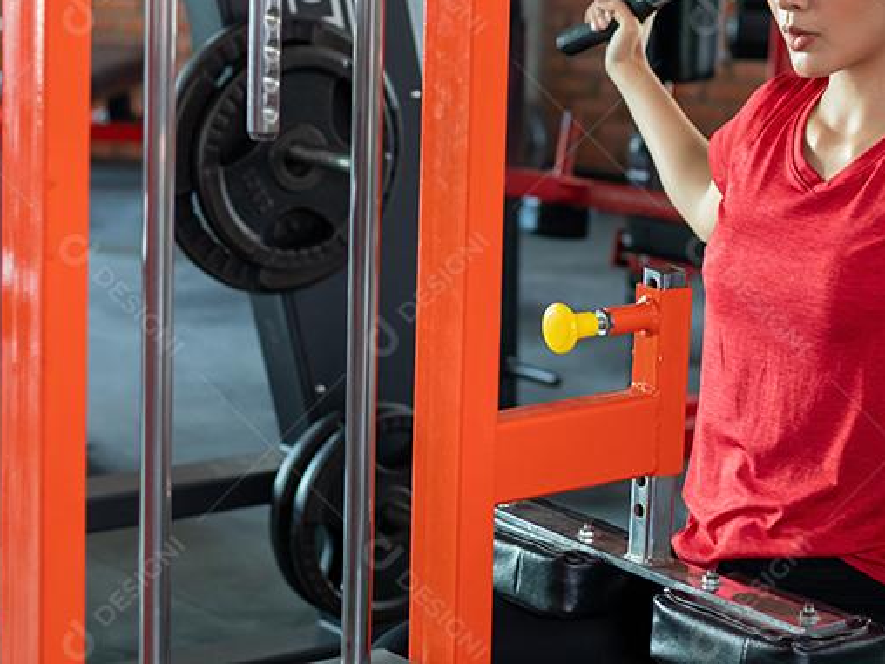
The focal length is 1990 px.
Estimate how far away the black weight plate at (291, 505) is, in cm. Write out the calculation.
Edge pixels: (325, 416), (320, 612)
Actual size ≈ 29.1 cm
Size in the image = sqrt((325 - 320)^2 + (612 - 416)^2) = 196 px
Depth = focal length * actual size / size in the image = 1990 * 29.1 / 196 = 295.5 cm
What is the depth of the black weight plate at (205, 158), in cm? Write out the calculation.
Edge pixels: (231, 25), (234, 290)
Actual size ≈ 37.3 cm
Size in the image = sqrt((234 - 231)^2 + (290 - 25)^2) = 265 px
Depth = focal length * actual size / size in the image = 1990 * 37.3 / 265 = 280.1 cm
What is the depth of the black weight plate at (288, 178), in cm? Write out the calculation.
Edge pixels: (293, 17), (293, 292)
Actual size ≈ 40.1 cm
Size in the image = 292 - 17 = 275 px
Depth = focal length * actual size / size in the image = 1990 * 40.1 / 275 = 290.2 cm
